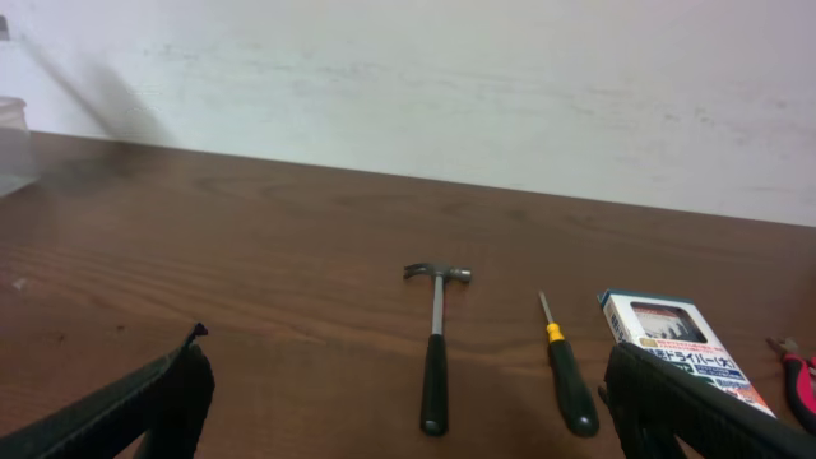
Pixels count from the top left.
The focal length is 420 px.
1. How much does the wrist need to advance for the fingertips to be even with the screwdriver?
0.133 m
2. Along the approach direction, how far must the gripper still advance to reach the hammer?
0.144 m
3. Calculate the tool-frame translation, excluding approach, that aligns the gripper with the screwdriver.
right by 0.116 m, down by 0.155 m
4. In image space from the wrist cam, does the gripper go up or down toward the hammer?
down
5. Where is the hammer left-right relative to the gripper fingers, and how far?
right by 0.021 m
